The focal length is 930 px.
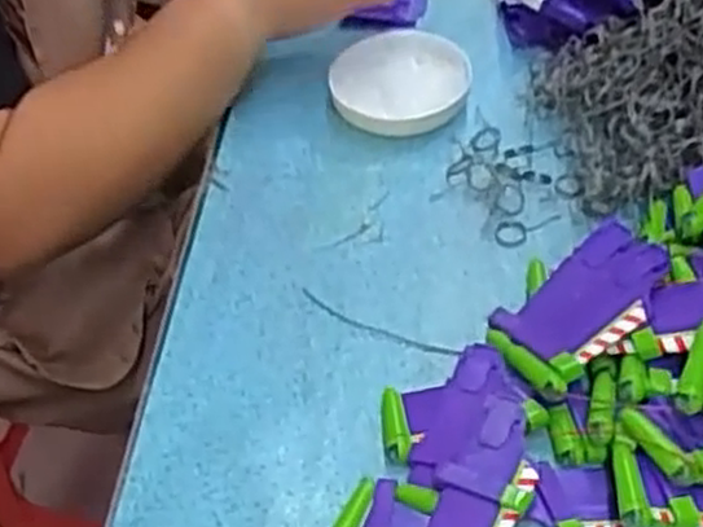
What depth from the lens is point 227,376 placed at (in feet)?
1.622

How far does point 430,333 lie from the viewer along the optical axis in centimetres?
50.2

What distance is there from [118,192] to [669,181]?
33.5cm

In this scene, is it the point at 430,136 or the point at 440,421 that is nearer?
the point at 440,421

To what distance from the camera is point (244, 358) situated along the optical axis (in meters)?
0.502

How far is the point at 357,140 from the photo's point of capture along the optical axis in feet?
2.044

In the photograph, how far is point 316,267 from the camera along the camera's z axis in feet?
1.796

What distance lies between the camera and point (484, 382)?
45.6cm

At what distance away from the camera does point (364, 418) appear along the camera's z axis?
47.0cm

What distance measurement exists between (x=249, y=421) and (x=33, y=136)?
0.223 m

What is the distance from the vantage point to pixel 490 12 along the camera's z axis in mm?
722

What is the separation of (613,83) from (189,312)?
0.932 ft

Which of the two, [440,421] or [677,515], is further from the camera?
[440,421]

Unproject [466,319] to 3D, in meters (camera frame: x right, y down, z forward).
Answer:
(0.062, 0.032, 0.505)

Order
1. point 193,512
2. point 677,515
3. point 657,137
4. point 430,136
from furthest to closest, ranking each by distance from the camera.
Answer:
point 430,136 → point 657,137 → point 193,512 → point 677,515

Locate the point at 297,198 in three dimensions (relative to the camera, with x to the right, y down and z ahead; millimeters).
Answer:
(-34, -38, 589)

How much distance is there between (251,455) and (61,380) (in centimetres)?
30.7

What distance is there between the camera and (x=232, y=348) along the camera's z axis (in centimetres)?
51.0

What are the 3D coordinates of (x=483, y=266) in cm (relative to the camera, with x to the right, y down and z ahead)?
(7.5, 0.3, 54.0)

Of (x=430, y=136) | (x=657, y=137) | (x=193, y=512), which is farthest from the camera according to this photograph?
(x=430, y=136)

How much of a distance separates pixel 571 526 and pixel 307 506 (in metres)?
0.123

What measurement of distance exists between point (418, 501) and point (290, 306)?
15.0cm
